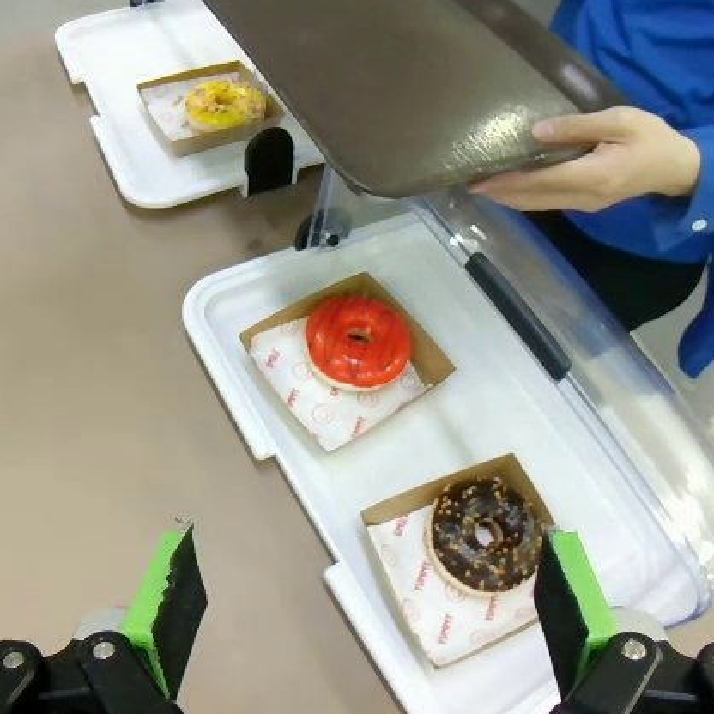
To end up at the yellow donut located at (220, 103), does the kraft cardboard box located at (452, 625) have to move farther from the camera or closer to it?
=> farther
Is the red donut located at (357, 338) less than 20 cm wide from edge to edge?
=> yes
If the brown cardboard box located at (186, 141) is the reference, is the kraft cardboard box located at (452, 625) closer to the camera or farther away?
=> closer
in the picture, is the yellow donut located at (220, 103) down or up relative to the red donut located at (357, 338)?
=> up
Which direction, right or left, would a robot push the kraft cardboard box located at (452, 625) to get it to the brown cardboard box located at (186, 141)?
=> left
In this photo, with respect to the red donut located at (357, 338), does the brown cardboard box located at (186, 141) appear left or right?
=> left
